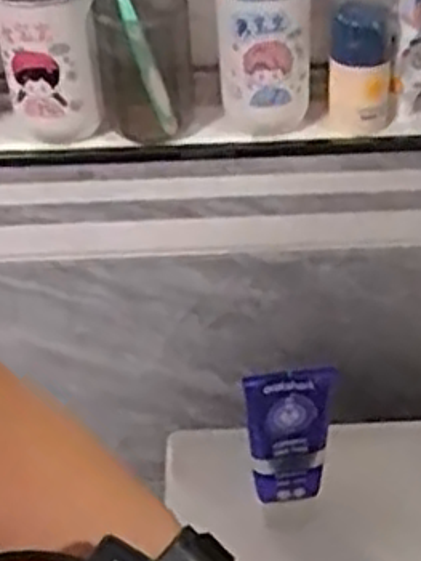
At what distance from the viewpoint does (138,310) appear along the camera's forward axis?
87.8cm

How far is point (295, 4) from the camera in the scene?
29.13 inches

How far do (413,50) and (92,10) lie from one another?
0.261 meters

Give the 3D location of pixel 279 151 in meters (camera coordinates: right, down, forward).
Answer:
(0.058, -0.107, 0.788)

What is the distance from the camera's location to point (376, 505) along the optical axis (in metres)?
0.673

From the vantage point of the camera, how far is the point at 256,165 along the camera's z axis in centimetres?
79.2

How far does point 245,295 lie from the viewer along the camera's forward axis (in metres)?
0.871

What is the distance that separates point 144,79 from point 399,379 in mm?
387

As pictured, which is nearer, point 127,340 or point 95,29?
point 95,29

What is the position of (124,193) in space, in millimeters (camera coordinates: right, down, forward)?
(-71, -72, 798)

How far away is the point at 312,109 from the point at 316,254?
126mm

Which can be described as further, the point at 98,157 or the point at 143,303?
the point at 143,303

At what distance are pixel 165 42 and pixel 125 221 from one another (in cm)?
15.1

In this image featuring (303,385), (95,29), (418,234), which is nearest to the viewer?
(303,385)

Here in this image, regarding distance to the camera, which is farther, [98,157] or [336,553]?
[98,157]

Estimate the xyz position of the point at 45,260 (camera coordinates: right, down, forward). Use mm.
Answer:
(-143, -17, 836)

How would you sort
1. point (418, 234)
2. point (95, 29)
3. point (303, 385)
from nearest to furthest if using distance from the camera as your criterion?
1. point (303, 385)
2. point (95, 29)
3. point (418, 234)

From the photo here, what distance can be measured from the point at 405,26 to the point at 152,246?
282 millimetres

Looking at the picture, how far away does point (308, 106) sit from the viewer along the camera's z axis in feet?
2.617

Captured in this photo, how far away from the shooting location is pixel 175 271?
2.805 ft

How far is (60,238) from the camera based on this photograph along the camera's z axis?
2.680ft

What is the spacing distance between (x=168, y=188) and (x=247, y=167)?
0.223 feet

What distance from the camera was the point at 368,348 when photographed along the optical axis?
914 millimetres
